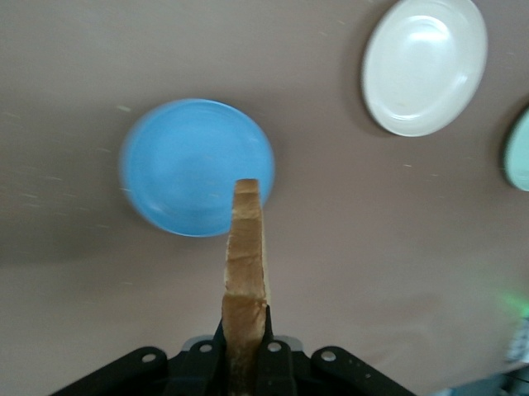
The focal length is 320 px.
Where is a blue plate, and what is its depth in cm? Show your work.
Pixel: (186, 153)
Endpoints: (137, 211), (253, 121)
Size in the image = sqrt((253 - 137)^2 + (211 - 121)^2) = 147 px
Actual size ≈ 20.1 cm
Distance = focal length * actual size / size in the image = 320 * 20.1 / 147 = 43.8 cm
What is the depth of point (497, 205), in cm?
65.7
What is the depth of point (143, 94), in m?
0.406
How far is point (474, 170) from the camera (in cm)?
60.0
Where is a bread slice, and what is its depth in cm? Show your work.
Pixel: (245, 300)
Endpoints: (226, 286), (268, 289)
Size in the image = sqrt((268 - 226)^2 + (289 - 286)^2) = 42 px
Actual size ≈ 1.8 cm
Distance = focal length * actual size / size in the image = 320 * 1.8 / 42 = 13.7 cm
